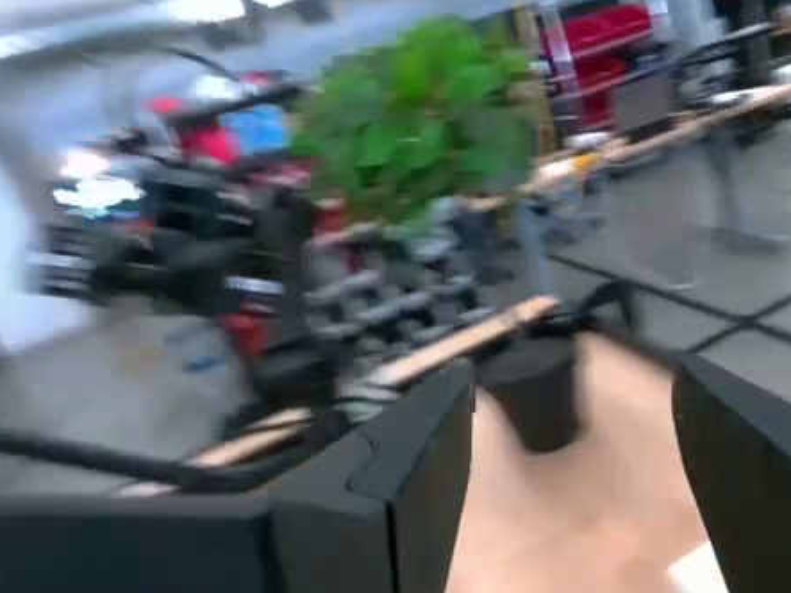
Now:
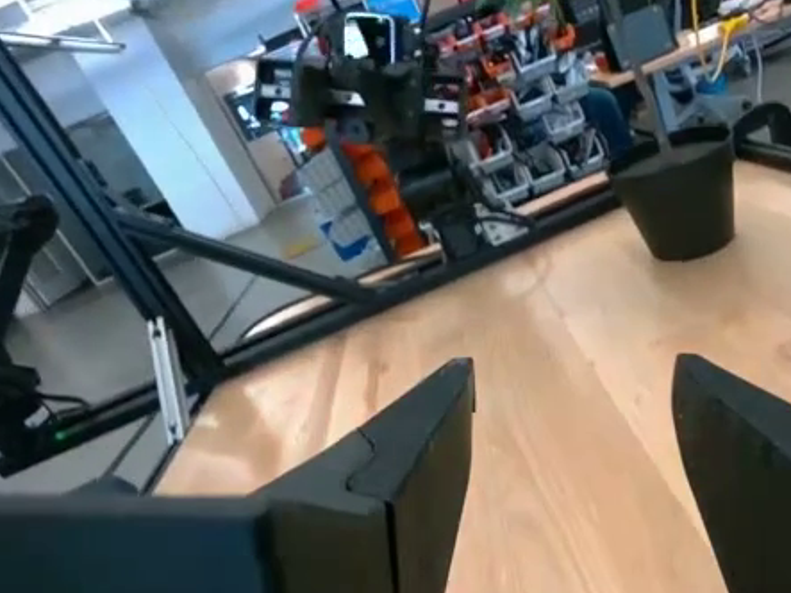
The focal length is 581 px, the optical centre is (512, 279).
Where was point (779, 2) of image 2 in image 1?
[621, 142]
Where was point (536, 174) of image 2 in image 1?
[403, 289]
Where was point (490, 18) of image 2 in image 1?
hidden
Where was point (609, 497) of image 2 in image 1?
out of view
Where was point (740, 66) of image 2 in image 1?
[591, 185]
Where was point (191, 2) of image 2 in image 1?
[26, 89]
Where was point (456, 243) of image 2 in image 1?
[322, 419]
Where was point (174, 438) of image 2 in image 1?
out of view
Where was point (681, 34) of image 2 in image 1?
[541, 163]
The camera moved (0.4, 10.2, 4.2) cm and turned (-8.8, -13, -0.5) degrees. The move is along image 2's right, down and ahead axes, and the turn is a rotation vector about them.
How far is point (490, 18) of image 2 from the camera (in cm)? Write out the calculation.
Same point in image 1: hidden, so can't triangulate
Estimated depth ≈ 220.3 cm
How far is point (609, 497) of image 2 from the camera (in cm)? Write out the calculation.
Same point in image 1: out of view, so can't triangulate
Estimated depth ≈ 32.9 cm
